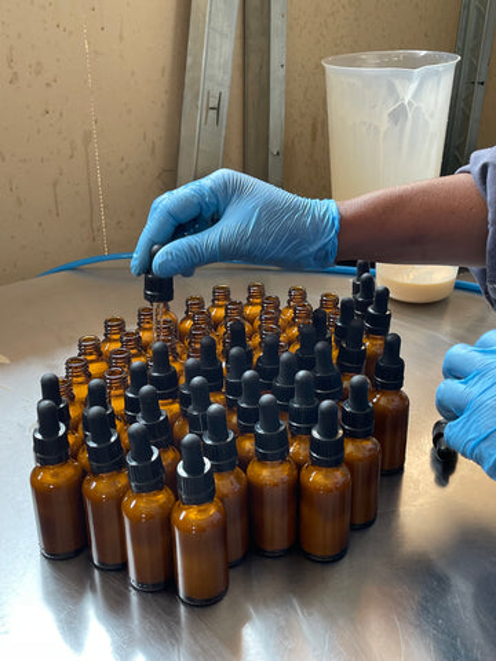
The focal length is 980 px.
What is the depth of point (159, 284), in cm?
72.3
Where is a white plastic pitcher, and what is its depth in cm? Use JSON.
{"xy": [391, 139], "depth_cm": 111.1}
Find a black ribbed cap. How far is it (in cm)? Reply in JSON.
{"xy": [219, 441], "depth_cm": 58.2}
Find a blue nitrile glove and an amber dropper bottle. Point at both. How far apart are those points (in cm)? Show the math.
Blue nitrile glove: at (239, 227), depth: about 71.9 cm
Amber dropper bottle: at (199, 530), depth: about 56.3 cm
Offset in the image plane: about 19.1 cm
Depth offset = 71.9 - 56.3 = 15.6 cm
Distance = sqrt(offset in the image plane^2 + depth offset^2) = sqrt(19.1^2 + 15.6^2) = 24.7 cm
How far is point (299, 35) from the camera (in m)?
1.424
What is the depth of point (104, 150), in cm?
118.8
